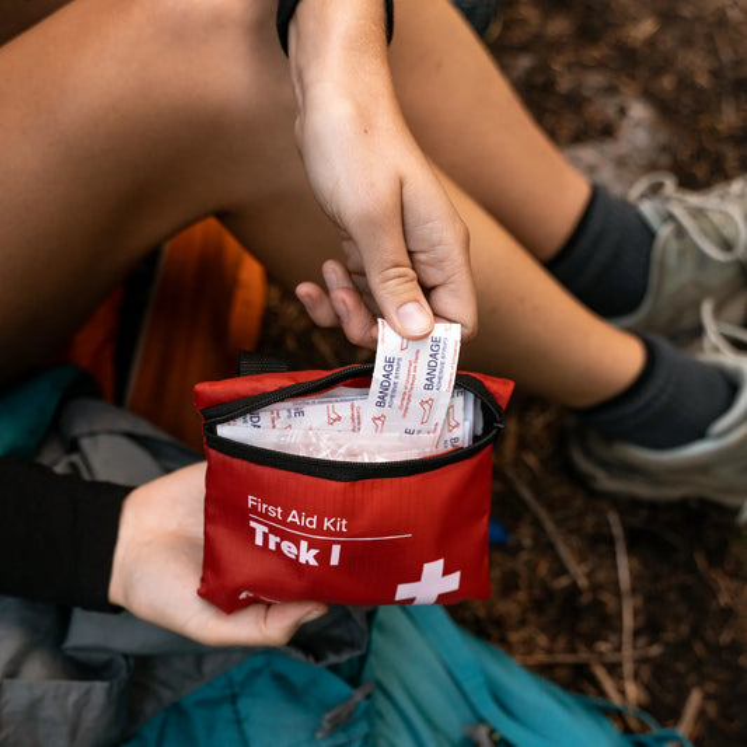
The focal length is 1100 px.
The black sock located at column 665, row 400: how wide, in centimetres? About 8.6 cm across.
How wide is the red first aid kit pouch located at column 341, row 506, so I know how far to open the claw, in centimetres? My estimate is 11.7 cm.
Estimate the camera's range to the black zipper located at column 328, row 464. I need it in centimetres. Looks like 44.0 cm.
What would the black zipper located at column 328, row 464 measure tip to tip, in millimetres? My estimate is 119 mm.
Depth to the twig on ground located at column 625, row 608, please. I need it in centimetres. 74.0 cm.
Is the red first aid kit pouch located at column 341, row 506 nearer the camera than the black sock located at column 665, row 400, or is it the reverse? The red first aid kit pouch, I think.
